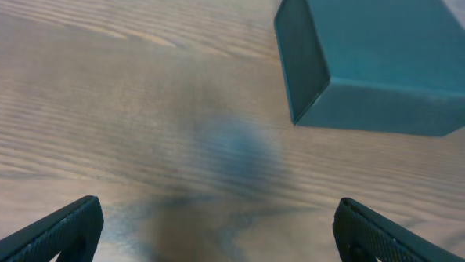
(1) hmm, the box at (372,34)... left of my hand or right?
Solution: right
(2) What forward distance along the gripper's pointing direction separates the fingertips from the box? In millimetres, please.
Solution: 207 mm
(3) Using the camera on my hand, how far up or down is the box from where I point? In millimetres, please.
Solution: up 38 mm
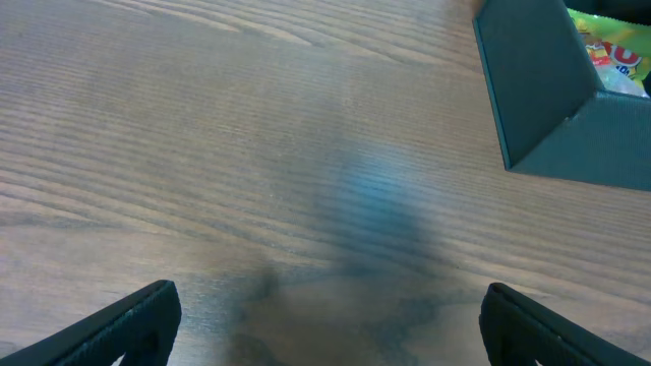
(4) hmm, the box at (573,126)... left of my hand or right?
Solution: right
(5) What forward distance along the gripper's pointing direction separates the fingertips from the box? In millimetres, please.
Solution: 121 mm
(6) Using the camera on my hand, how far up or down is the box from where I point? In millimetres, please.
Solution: up 17 mm
